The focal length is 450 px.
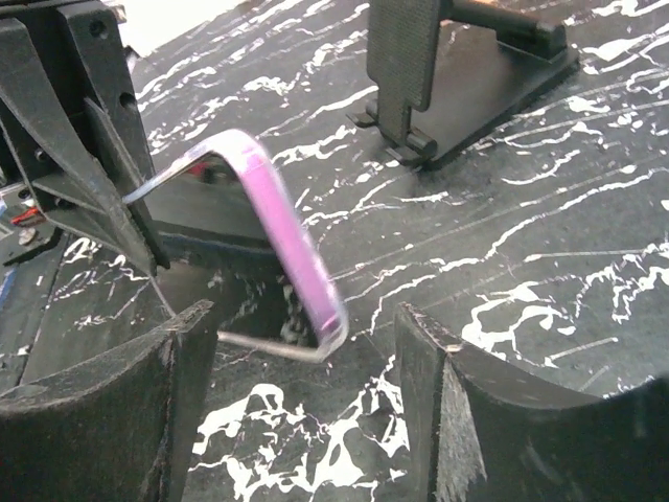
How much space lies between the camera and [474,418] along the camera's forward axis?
68mm

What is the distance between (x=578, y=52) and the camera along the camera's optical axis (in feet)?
0.891

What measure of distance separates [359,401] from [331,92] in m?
0.259

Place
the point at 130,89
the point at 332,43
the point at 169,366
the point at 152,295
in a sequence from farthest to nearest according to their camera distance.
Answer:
the point at 332,43 > the point at 152,295 > the point at 130,89 > the point at 169,366

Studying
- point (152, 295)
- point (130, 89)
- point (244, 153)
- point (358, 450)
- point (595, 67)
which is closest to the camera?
point (244, 153)

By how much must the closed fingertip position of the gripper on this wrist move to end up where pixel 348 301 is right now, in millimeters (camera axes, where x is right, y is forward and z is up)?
(18, 96, -8)

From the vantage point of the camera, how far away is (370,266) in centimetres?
25.3

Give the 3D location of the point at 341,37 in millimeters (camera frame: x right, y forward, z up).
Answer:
(6, 424, 200)

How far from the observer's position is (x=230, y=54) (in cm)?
51.1

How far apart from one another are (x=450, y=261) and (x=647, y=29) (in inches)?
7.44

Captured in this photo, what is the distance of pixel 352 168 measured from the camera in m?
0.307

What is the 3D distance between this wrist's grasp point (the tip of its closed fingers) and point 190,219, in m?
0.061

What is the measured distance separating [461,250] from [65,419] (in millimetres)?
204

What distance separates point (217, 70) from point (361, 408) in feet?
1.401

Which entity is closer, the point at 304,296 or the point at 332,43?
the point at 304,296

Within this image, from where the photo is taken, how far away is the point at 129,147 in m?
0.221

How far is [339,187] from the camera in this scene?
0.991ft

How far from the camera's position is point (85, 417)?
0.063 meters

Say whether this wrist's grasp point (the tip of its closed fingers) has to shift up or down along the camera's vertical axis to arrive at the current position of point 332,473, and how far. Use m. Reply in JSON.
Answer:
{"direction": "down", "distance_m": 0.077}

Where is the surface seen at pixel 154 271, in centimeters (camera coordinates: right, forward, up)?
(-9.0, 22.3, -1.0)

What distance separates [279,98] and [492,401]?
383mm

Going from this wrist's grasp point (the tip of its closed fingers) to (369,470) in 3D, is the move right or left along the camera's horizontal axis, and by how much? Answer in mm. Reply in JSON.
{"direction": "right", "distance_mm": 25}

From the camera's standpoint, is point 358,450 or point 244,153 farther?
point 358,450

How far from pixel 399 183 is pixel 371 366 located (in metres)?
0.118

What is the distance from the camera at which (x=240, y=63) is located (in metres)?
0.485

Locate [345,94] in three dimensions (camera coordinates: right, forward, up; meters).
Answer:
(0.009, 0.364, 0.125)
